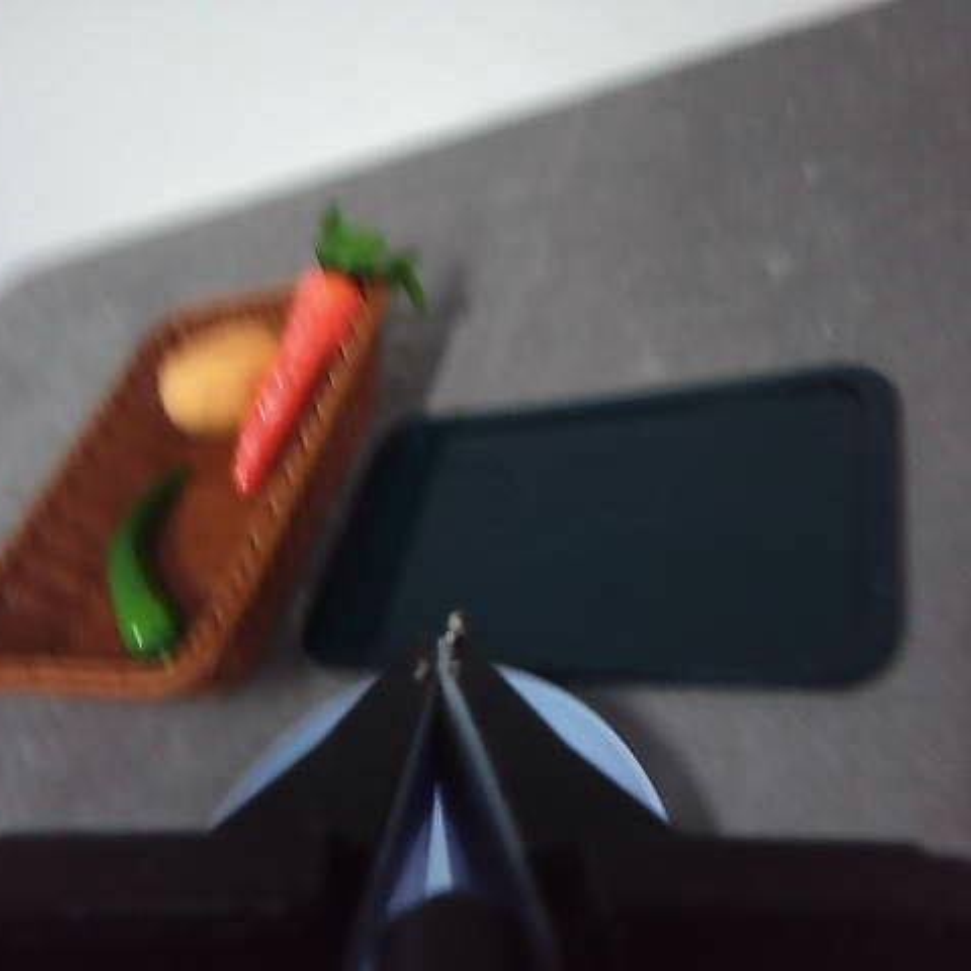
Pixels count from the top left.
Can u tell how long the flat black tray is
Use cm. 26.7 centimetres
